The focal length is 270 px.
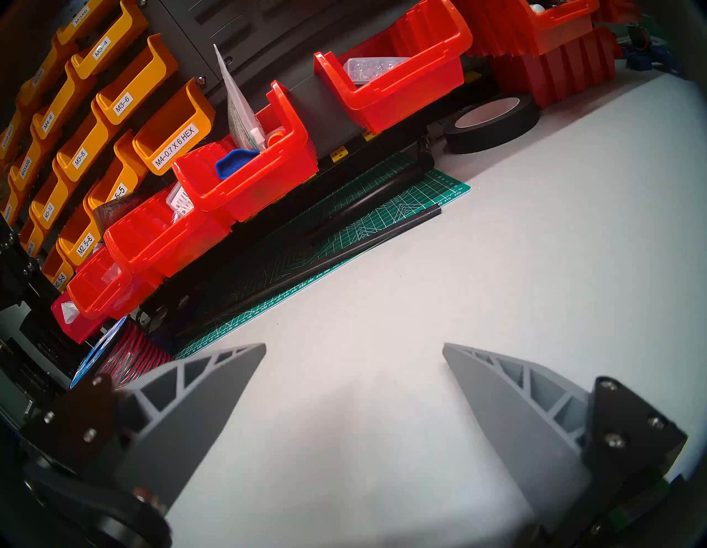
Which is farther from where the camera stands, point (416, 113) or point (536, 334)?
point (416, 113)

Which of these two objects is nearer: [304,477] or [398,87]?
[304,477]

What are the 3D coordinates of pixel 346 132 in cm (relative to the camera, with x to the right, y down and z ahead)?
(-0.8, -18.0, 32.9)

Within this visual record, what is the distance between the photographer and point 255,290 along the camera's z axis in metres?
0.297

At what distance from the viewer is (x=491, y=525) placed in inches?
2.77

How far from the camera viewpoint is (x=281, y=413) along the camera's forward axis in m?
0.159

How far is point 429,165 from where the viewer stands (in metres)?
0.303

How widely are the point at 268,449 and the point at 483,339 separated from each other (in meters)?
0.133

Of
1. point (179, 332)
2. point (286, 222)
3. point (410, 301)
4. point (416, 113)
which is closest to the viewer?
point (410, 301)

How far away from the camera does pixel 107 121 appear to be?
235 millimetres

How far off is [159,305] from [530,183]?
2.219 ft

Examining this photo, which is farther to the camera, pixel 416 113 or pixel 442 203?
pixel 416 113

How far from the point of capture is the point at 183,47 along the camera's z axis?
0.264 metres

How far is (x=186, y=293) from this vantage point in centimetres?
53.2

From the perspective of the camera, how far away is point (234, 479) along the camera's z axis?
0.138 m

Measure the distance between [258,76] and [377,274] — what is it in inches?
11.68

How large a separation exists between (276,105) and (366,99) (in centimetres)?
6.8

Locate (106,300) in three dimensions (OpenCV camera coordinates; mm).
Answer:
(-250, 26, 235)

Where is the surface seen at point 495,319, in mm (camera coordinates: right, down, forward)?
(71, 22, 129)

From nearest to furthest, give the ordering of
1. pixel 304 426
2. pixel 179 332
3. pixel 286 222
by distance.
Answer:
pixel 304 426 → pixel 179 332 → pixel 286 222

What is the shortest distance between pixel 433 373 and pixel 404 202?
19.3cm

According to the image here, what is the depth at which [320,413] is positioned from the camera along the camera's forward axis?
0.145 metres

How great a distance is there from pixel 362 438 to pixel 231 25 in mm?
429
